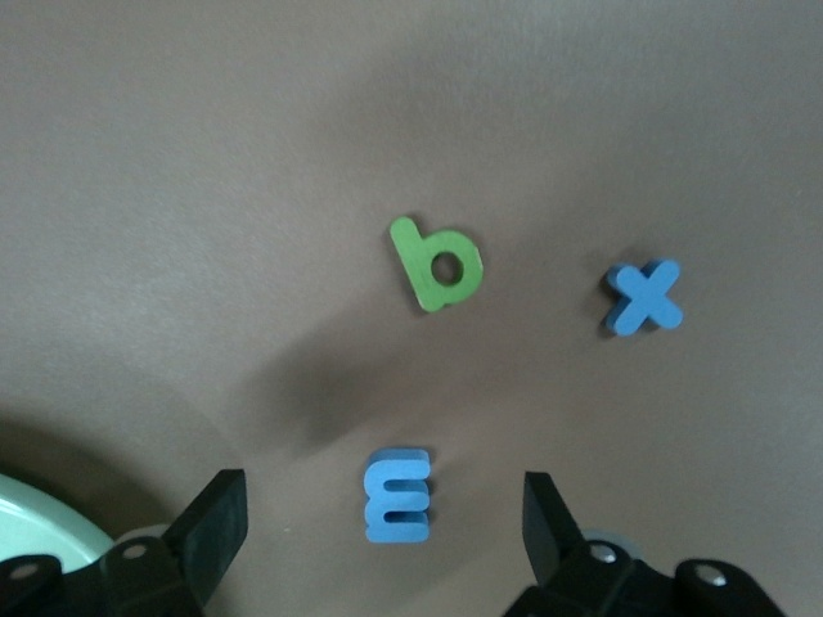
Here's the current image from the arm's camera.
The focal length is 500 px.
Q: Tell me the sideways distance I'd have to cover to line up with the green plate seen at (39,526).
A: 4.2 inches left
